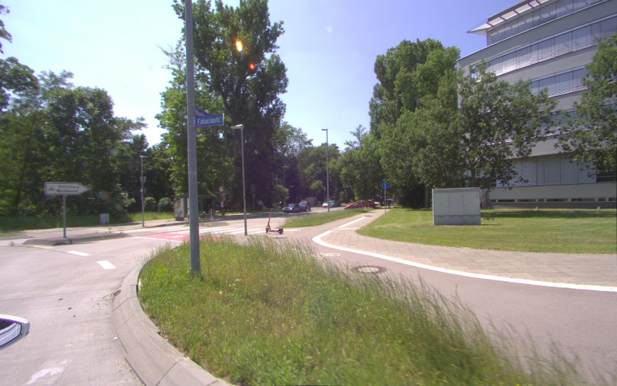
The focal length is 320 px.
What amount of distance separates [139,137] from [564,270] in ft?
174

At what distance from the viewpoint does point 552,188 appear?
2840cm

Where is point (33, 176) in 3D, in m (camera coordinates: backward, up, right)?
(-26.31, 1.76, -22.99)

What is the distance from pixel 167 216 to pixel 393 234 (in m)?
27.9

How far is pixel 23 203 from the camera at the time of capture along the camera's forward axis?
2839 cm

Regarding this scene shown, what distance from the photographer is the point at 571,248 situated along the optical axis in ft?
25.6

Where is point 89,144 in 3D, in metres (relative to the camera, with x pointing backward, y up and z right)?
(-28.18, 4.66, -19.61)

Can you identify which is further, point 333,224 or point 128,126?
point 128,126

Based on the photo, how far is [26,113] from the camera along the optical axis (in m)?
30.1

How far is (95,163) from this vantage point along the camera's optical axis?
1115 inches

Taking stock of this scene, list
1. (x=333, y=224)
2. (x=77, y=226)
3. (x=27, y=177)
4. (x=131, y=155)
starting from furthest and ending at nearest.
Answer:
(x=131, y=155) > (x=27, y=177) > (x=77, y=226) > (x=333, y=224)

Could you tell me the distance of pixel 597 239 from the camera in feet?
28.5

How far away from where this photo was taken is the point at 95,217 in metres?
27.6

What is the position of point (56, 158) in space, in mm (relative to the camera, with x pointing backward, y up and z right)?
(-27253, 3348, -21810)

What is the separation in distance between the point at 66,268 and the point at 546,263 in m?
10.9

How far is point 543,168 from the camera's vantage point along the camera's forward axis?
2902 centimetres

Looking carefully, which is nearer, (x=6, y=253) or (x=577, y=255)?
(x=577, y=255)

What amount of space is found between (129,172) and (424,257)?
165 feet

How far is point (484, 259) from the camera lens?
7.19 meters

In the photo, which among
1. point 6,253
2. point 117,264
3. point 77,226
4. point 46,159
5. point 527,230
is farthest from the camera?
point 46,159

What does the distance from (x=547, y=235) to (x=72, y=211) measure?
124ft

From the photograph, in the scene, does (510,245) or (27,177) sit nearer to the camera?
(510,245)

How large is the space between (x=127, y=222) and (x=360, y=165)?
37.3m
